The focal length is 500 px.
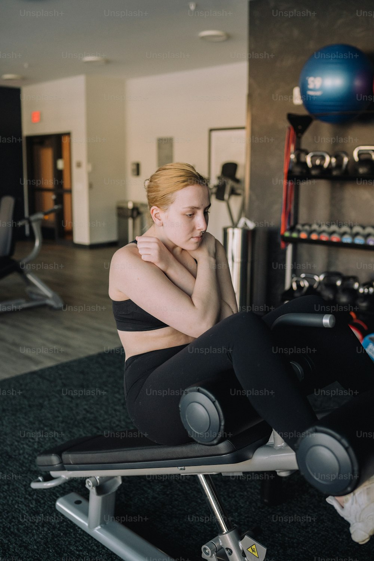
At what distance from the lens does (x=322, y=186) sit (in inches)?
133

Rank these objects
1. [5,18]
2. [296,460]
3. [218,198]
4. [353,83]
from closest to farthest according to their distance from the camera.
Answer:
[296,460] < [353,83] < [5,18] < [218,198]

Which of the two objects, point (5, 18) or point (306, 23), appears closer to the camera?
point (306, 23)

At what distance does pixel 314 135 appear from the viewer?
131 inches

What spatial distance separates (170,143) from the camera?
22.0 ft

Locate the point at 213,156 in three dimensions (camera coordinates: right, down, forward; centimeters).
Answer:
(33, -154, 624)

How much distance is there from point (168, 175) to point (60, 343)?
7.38 feet

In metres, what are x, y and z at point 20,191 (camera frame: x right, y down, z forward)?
(-2.64, -1.41, 7.98)

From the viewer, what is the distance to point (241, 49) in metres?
5.18

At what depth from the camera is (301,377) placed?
1122 millimetres

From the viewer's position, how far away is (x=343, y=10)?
313cm

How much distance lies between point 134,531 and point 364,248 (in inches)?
78.5

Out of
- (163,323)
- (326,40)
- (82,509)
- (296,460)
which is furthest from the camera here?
(326,40)

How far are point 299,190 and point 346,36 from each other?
98cm

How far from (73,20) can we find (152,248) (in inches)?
146

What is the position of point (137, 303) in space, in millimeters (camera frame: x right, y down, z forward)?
(-124, 58, 1269)

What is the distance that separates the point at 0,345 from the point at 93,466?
2.11 meters

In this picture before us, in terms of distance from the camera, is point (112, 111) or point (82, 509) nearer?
point (82, 509)

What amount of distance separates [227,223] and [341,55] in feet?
11.7

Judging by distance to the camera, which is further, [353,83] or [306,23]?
[306,23]

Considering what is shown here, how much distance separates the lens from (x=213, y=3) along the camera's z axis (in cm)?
380

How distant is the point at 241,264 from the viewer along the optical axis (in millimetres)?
3469

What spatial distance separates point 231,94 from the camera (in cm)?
596
